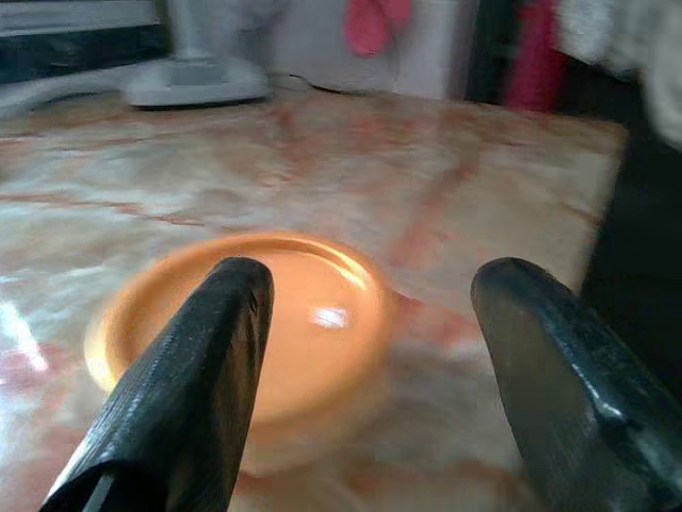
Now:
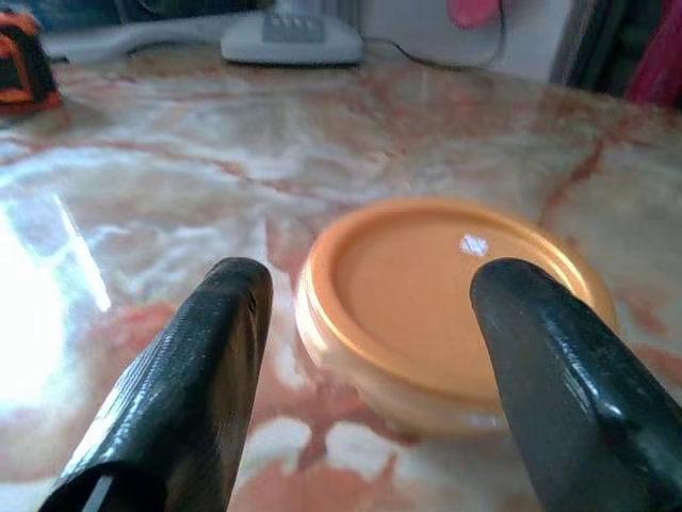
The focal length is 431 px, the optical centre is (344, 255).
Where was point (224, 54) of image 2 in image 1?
[131, 101]
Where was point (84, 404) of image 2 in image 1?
out of view
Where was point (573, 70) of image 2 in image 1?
[466, 86]
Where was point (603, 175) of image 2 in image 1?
[478, 176]
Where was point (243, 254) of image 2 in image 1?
[131, 285]
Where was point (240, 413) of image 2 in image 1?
on the gripper
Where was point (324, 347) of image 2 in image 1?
hidden
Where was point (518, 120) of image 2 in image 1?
[408, 135]
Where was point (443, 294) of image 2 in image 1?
[287, 292]
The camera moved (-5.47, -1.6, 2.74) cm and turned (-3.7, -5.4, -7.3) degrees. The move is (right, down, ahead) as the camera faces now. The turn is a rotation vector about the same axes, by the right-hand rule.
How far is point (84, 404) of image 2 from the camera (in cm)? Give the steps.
In image 1: out of view, so can't triangulate
Depth by eye ≈ 19.5 cm
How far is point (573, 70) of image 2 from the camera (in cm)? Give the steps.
In image 1: (466, 86)
Lens distortion: small
Without the rotation = (466, 86) rotated by (3.7, 5.4, 7.3) degrees = (539, 67)
Parallax in x = 539 - 573 = -34 px
Pixels from centre = 539 - 344 = 195 px
Depth = (focal length * move right - pixels from centre * move ahead) / parallax = (431 * (-5.47) - 195 * 2.74) / (-34) = (-2357.57 - 534.3) / (-34) = -2891.87 / (-34) = 85.1 cm
